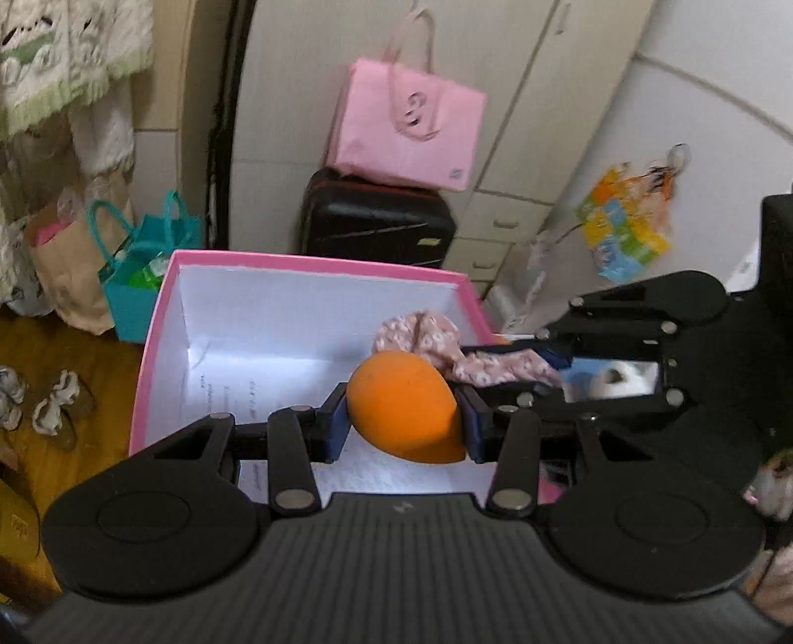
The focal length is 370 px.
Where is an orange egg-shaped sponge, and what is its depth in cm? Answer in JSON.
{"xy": [400, 403], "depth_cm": 11.9}
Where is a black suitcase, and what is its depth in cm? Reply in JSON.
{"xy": [353, 218], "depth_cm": 76.4}
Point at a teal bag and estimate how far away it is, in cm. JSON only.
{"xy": [128, 300], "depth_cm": 63.7}
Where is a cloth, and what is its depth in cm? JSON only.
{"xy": [427, 334], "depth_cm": 16.5}
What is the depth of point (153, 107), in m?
0.696
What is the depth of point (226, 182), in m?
0.858
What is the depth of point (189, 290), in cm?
21.8
